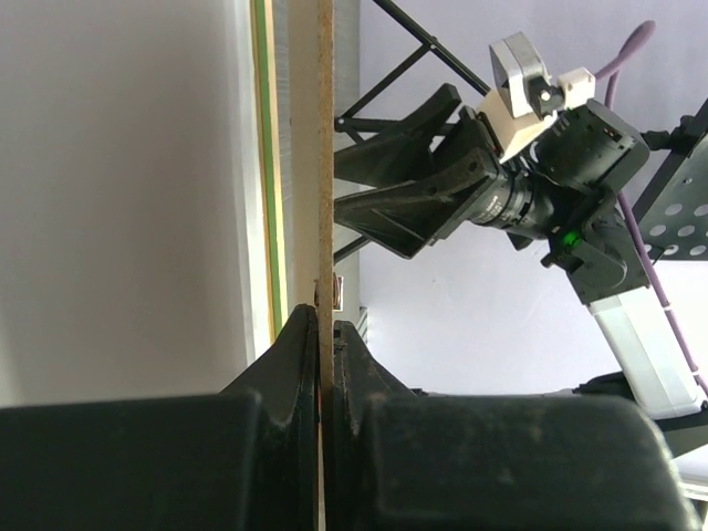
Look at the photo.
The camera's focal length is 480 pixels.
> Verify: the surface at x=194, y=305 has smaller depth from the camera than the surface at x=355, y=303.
Yes.
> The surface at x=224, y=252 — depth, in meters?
0.367 meters.
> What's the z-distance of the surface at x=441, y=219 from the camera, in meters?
0.354 meters.
